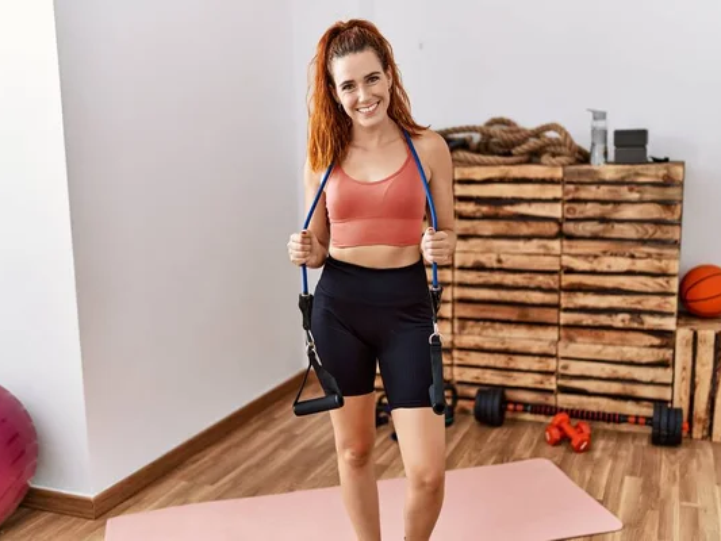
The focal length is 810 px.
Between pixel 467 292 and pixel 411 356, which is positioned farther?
pixel 467 292

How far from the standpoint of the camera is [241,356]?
3700mm

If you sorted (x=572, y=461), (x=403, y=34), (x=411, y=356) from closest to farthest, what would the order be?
(x=411, y=356) → (x=572, y=461) → (x=403, y=34)

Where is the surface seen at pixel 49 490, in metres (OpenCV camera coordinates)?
(-1.09, 0.77, 2.84)

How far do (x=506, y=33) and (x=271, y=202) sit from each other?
1.36 metres

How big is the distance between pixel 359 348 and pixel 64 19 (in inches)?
57.2

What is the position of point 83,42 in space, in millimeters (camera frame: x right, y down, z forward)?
(-904, -743, 2644)

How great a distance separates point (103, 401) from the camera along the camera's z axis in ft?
9.27

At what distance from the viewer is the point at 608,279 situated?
3.41 m

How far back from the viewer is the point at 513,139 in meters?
3.56

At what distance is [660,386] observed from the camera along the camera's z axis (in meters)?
3.41

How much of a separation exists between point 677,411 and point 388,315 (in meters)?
1.80

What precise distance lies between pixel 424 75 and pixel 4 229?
2.08 metres

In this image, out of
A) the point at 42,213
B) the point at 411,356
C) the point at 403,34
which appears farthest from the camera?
the point at 403,34

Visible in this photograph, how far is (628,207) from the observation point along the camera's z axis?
334 cm

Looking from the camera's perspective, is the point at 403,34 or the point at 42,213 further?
the point at 403,34

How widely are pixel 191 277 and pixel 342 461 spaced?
4.67 ft

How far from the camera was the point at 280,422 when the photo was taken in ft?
12.1

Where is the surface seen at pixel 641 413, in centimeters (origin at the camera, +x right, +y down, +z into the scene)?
(120, 61, 345)

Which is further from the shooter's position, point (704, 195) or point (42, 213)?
point (704, 195)

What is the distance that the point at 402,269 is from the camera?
203 cm

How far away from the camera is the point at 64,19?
2.56 meters

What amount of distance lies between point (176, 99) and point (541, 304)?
175 cm
